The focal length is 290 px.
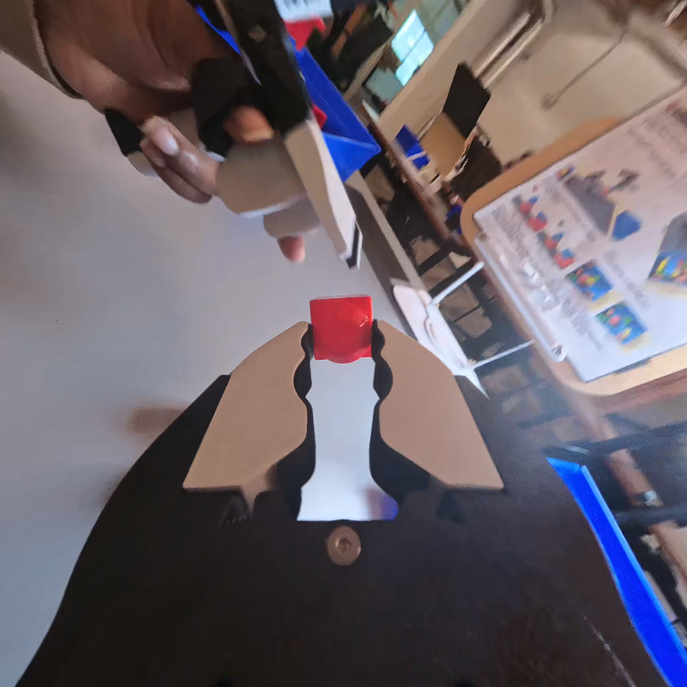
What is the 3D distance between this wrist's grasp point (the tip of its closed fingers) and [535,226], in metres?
0.412

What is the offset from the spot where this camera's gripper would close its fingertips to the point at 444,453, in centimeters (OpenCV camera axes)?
(2.5, 3.5, -7.5)

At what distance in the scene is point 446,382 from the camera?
0.091 meters

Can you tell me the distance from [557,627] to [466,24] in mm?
5881

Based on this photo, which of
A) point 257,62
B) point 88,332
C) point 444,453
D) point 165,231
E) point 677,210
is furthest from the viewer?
point 677,210

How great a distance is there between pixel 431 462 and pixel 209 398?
6.4 cm

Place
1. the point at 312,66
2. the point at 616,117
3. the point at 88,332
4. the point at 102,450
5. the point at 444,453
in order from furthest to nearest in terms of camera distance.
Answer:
the point at 312,66 > the point at 616,117 > the point at 88,332 > the point at 102,450 > the point at 444,453

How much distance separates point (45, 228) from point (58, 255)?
0.067 feet

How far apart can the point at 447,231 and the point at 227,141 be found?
6.035ft

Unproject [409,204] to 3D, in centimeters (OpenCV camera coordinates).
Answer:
(43.4, -91.6, 189.4)

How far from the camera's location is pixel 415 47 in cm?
452.7

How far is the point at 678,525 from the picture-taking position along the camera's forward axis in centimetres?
163.3

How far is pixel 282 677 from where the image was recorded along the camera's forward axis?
3.7cm

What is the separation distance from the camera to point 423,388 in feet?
0.292

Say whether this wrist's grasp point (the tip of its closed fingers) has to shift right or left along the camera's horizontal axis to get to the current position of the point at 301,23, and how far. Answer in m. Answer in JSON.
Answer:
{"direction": "left", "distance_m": 0.090}

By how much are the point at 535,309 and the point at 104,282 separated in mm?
465

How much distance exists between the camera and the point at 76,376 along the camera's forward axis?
0.155 meters

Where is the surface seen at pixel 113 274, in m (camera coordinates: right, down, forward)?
(-0.154, -0.047, 0.194)

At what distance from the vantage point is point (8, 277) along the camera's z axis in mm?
155

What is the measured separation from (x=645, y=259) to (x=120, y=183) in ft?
1.881

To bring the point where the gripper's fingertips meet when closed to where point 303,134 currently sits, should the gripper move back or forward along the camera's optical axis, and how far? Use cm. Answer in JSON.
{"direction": "back", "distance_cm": 2.4}

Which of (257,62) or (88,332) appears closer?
(257,62)

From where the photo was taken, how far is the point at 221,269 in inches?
10.30

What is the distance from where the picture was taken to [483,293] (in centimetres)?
163.7

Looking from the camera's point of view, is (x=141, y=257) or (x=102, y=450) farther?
(x=141, y=257)

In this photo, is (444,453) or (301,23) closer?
(444,453)

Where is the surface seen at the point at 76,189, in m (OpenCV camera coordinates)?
(-0.189, -0.109, 0.204)
